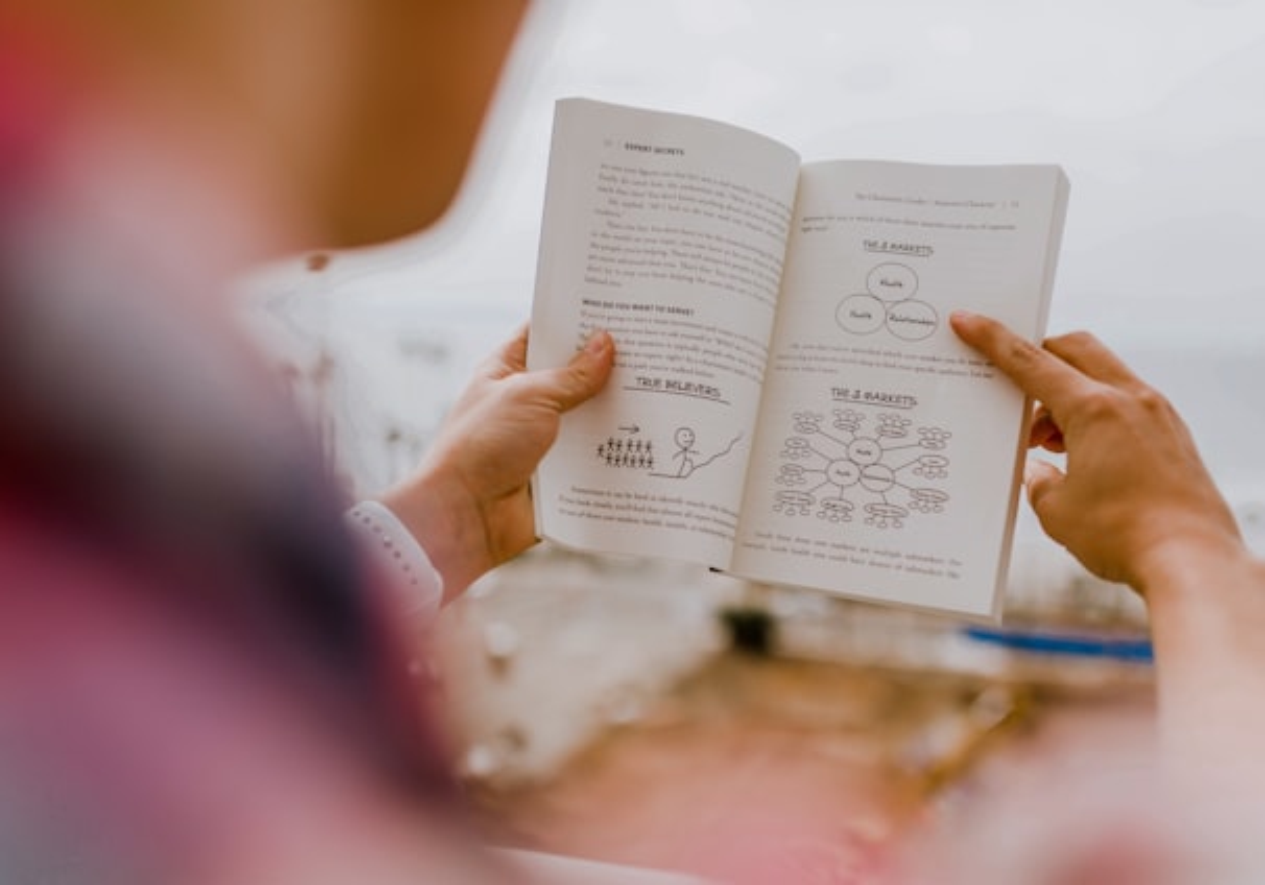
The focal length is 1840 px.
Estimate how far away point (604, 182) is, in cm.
92.6
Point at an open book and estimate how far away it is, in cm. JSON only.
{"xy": [788, 357], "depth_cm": 93.9}
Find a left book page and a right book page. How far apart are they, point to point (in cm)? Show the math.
Left book page: pixel (666, 316), depth ~ 91.9 cm
Right book page: pixel (898, 383), depth ~ 92.1 cm
Difference across the image ~ 12.1 cm
Depth difference = 92.1 - 91.9 = 0.2 cm
Straight-line distance = sqrt(difference across the image**2 + depth difference**2) = sqrt(12.1**2 + 0.2**2) = 12.1 cm
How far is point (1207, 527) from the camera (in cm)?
88.0
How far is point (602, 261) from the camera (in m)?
0.926
